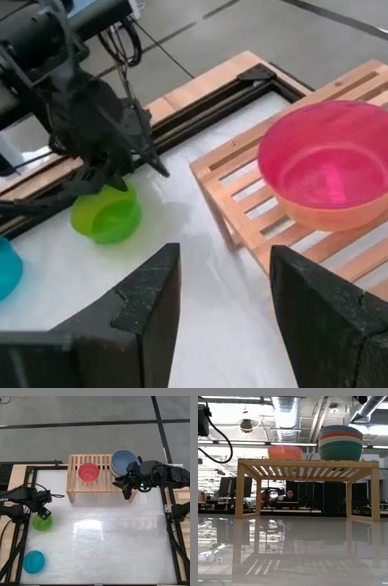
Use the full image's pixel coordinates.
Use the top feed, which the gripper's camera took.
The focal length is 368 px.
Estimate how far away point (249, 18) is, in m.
2.771
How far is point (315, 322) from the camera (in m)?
0.074
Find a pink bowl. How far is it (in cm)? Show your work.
Pixel: (335, 162)
Edge pixels: (335, 101), (335, 231)
Size in the image = 231 - 101 = 130 px
Real size ≈ 11.3 cm
Distance = focal length * real size / size in the image = 368 * 11.3 / 130 = 32.0 cm
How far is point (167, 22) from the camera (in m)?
3.149
